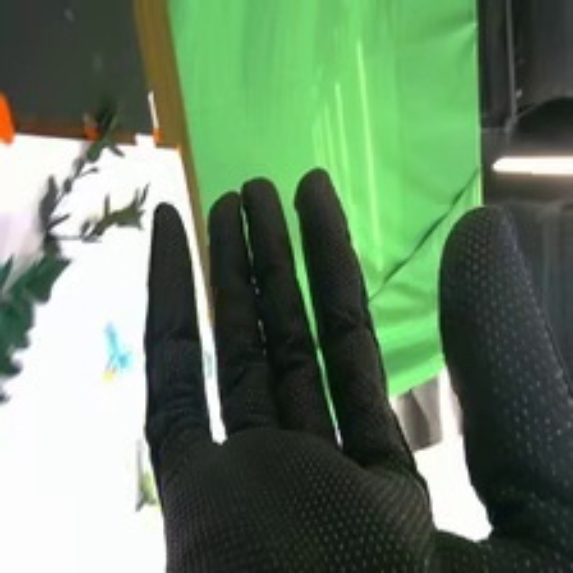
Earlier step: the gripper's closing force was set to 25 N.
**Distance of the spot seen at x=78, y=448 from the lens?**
7.8 inches

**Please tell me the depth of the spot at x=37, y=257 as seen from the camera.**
7.2 inches

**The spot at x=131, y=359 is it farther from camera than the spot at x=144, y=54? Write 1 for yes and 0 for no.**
0

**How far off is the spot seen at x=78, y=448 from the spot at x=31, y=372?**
1.7 inches

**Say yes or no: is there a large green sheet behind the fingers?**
Yes

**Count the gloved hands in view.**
One

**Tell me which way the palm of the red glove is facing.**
The glove is black, not red.

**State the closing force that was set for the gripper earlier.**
The gripper's closing force was set to 25 N.

